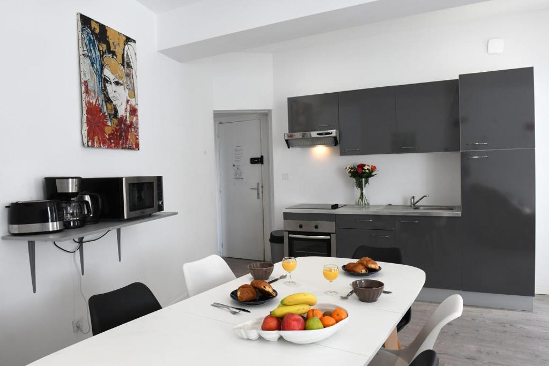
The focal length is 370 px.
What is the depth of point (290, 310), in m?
1.30
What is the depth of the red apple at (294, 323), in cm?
123.4
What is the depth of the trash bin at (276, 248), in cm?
453.5
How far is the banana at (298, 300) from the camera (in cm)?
140.1
